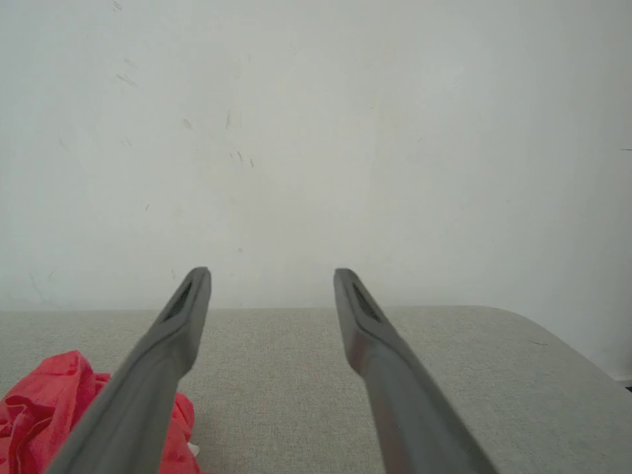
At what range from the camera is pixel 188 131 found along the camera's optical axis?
486 mm

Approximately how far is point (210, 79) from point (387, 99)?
269mm

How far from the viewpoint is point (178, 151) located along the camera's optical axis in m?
0.493

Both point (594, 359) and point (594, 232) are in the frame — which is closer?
point (594, 232)

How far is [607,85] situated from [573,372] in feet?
1.472

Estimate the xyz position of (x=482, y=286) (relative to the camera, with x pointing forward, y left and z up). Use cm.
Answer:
(64.9, -30.7, -9.3)

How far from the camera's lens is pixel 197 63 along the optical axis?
45.7 cm

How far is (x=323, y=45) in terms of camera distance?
0.474 m

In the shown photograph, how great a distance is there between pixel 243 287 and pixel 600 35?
69.0 cm

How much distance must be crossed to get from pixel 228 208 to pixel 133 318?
0.223 m

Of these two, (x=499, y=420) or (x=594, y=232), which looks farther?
(x=594, y=232)

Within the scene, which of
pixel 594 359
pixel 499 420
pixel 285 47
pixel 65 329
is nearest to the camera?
pixel 499 420

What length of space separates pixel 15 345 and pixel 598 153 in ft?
2.928

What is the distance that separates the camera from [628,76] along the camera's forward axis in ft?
1.775

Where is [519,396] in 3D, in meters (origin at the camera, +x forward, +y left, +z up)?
(0.340, -0.197, -0.156)

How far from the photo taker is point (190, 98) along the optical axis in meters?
0.470

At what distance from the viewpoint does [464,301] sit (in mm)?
656

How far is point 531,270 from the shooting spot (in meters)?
0.648

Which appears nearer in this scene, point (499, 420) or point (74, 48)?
point (499, 420)

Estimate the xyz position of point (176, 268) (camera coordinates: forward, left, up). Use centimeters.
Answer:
(56.2, 25.3, -5.7)

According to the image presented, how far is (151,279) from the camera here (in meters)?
0.563

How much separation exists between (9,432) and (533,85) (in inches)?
28.79

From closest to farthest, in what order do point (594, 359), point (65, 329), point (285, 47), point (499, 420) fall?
point (499, 420), point (65, 329), point (285, 47), point (594, 359)
